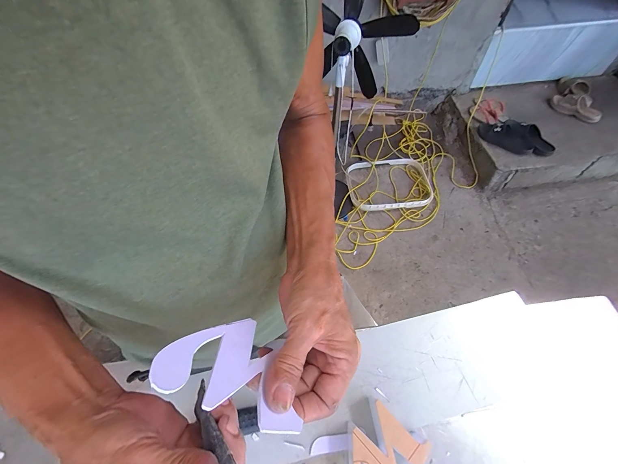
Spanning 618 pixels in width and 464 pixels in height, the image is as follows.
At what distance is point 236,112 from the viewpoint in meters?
0.215

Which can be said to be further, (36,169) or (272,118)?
(272,118)

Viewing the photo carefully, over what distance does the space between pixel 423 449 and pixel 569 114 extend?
1.906m

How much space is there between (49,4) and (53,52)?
0.060ft

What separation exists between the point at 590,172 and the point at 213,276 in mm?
2282

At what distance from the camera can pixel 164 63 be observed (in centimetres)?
15.4

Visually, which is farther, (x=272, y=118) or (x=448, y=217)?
(x=448, y=217)

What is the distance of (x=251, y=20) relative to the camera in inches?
6.97

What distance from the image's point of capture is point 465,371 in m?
0.411

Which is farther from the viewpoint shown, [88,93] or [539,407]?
[539,407]

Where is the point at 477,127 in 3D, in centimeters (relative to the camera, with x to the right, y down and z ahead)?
(91.4, -56.7, 149.5)

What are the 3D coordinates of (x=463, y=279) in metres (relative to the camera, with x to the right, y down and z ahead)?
(0.715, 0.221, 1.279)

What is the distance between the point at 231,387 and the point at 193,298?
9.9 cm

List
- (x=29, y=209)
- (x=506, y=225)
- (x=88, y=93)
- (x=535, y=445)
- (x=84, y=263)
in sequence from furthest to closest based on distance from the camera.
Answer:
1. (x=506, y=225)
2. (x=535, y=445)
3. (x=84, y=263)
4. (x=29, y=209)
5. (x=88, y=93)

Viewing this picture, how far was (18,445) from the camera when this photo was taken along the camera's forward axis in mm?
397

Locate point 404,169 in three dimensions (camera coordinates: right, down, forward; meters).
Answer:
(0.540, -0.354, 1.565)

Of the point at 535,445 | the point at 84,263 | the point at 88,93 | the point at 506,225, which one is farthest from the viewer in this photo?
the point at 506,225

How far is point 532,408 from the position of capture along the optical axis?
1.263 feet

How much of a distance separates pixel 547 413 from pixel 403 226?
108.4 cm

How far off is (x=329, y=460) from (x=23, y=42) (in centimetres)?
48.6

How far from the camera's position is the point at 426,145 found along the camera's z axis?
160.1 cm

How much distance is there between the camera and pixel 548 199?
1.468 m

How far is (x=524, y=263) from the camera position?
4.261 ft
